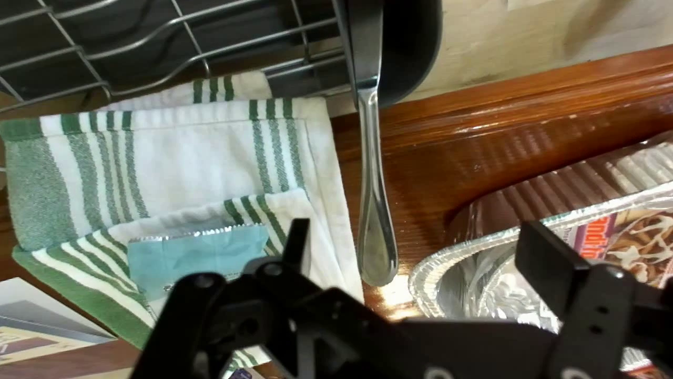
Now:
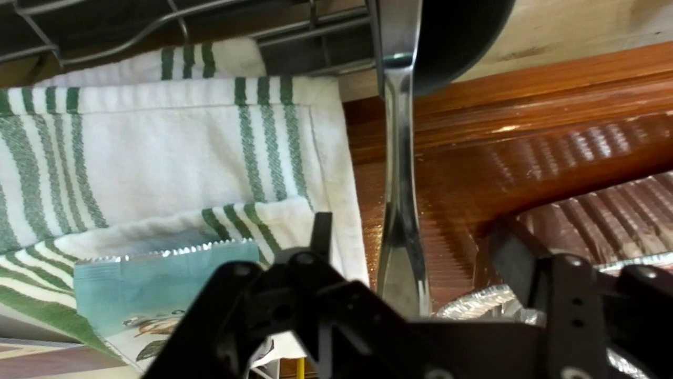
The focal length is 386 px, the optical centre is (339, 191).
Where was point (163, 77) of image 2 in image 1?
[194, 101]
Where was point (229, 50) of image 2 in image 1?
[244, 80]
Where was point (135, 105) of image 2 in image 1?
[174, 122]
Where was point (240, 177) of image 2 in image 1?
[253, 175]
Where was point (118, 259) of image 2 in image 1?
[160, 238]
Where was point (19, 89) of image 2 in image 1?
[86, 113]
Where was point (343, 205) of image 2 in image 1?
[333, 196]
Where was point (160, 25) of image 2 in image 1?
[189, 64]
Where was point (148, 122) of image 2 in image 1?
[184, 135]
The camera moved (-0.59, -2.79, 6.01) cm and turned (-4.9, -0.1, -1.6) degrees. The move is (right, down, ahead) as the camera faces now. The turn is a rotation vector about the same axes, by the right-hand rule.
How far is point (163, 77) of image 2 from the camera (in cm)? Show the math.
Match in image 1: (194, 101)
Lens distortion: small
Corrected for the turn = (194, 101) rotated by (4.9, 0.1, 1.6) degrees = (194, 61)
Disparity in x = 194 - 163 = 31 px
Pixels from centre = 194 - 339 = -145 px
Depth = (focal length * move right - pixels from centre * move ahead) / disparity = (386 * (-0.59) - (-145) * 6.01) / 31 = (-227.74 - (-871.45)) / 31 = 643.71 / 31 = 20.8 cm
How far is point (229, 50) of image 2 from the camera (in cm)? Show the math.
Match in image 1: (244, 80)
Lens distortion: small
Corrected for the turn = (244, 80) rotated by (4.9, 0.1, 1.6) degrees = (246, 41)
Disparity in x = 246 - 229 = 17 px
Pixels from centre = 246 - 339 = -93 px
Depth = (focal length * move right - pixels from centre * move ahead) / disparity = (386 * (-0.59) - (-93) * 6.01) / 17 = (-227.74 - (-558.93)) / 17 = 331.19 / 17 = 19.5 cm
